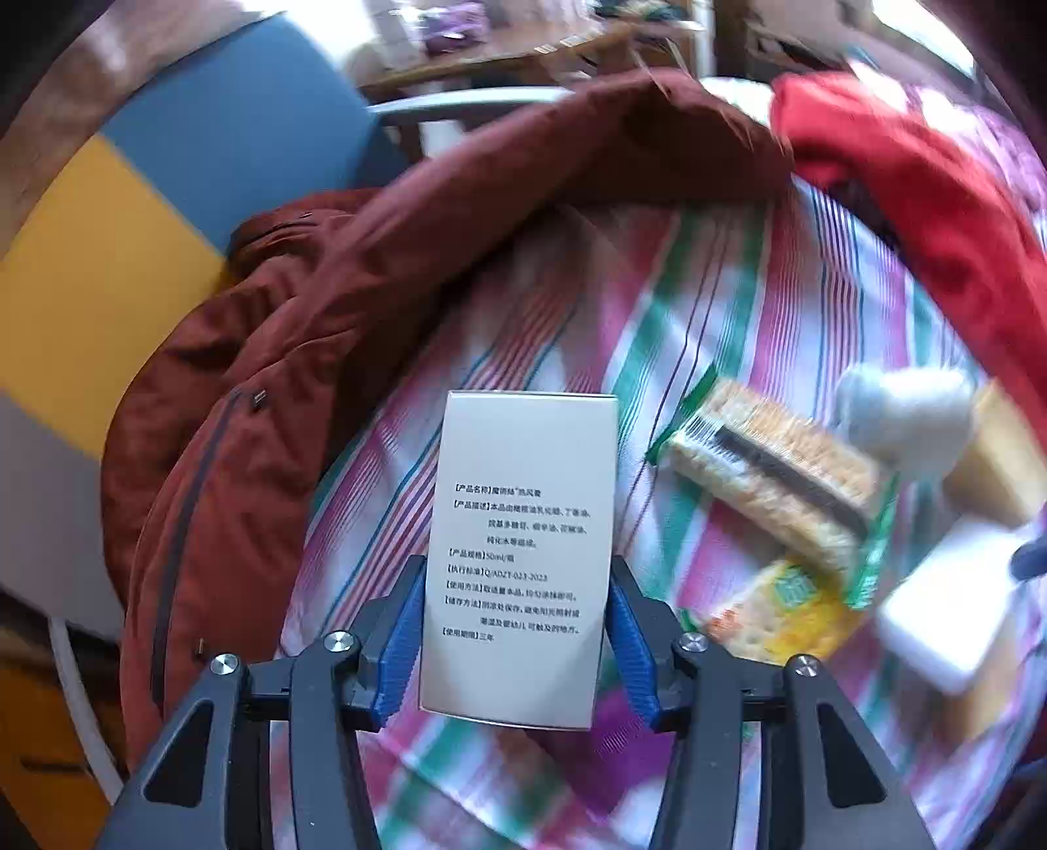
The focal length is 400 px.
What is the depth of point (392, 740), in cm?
14.2
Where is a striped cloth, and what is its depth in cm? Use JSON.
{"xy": [623, 302], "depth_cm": 19.3}
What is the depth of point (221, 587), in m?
0.139
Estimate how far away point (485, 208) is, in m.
0.170
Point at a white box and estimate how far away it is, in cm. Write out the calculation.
Position in the image: (514, 600)
Edges: (429, 551), (609, 564)
Apparent size = √((609 - 429)² + (564 - 551)²) = 180 px
Physical size ≈ 5.0 cm
Distance = focal length · physical size / apparent size = 400 · 5.0 / 180 = 11.1 cm
